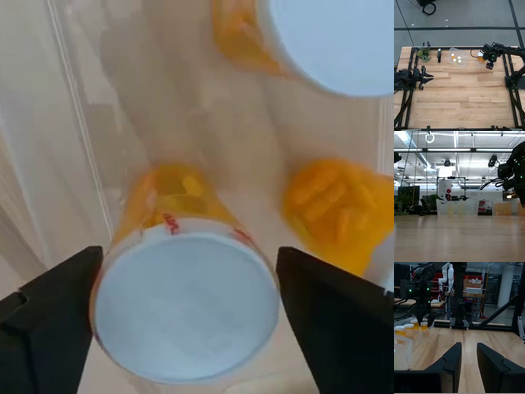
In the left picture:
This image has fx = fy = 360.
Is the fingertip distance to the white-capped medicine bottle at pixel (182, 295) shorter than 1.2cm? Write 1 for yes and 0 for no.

0

